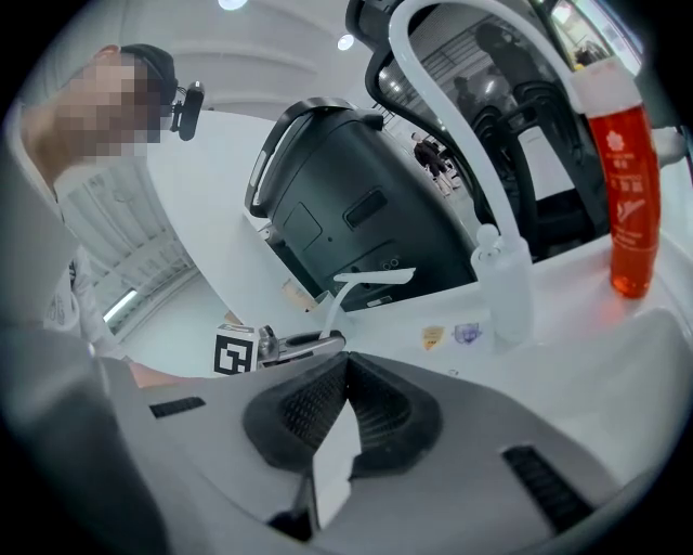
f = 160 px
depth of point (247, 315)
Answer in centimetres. About 47.0 centimetres
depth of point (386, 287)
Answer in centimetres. About 48.5 centimetres
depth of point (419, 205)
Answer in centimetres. About 35.7 centimetres
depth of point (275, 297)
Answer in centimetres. About 54.0 centimetres
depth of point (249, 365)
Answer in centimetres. About 17.1 centimetres
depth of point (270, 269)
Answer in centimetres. About 55.5 centimetres
